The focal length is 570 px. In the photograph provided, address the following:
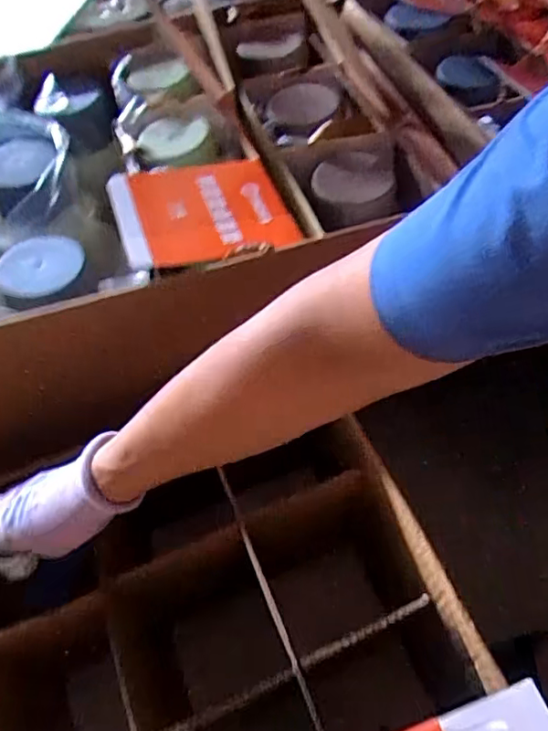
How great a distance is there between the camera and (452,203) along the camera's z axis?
0.757ft

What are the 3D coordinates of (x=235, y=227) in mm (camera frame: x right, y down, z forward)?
(-38, -136, 562)

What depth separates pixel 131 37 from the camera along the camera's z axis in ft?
2.477

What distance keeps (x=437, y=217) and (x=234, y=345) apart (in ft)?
0.434

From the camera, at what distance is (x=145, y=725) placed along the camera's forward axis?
534 mm

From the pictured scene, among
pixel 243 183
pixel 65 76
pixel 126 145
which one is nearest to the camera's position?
pixel 243 183

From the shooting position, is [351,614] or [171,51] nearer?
[351,614]

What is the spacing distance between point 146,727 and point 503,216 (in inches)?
21.65

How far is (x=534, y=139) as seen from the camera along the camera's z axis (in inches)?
8.03

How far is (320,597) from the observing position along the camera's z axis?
660mm

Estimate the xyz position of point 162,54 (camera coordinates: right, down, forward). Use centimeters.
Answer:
(-14.9, -41.5, 75.6)

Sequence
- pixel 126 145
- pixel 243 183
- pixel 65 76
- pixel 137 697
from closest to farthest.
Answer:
pixel 137 697 → pixel 243 183 → pixel 126 145 → pixel 65 76

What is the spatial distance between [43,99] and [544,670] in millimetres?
935

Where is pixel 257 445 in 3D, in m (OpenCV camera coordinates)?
(-0.010, 0.049, 0.348)

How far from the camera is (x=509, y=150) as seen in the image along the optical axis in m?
0.215

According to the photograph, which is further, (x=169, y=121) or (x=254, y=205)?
(x=169, y=121)

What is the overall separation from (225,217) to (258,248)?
6.5 cm

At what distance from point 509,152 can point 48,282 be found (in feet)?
1.533

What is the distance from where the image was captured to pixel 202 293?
53.0cm

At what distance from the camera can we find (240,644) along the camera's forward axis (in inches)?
22.95

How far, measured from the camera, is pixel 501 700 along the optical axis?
0.379 meters

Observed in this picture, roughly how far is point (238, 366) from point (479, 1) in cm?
69.9

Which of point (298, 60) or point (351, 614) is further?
point (298, 60)
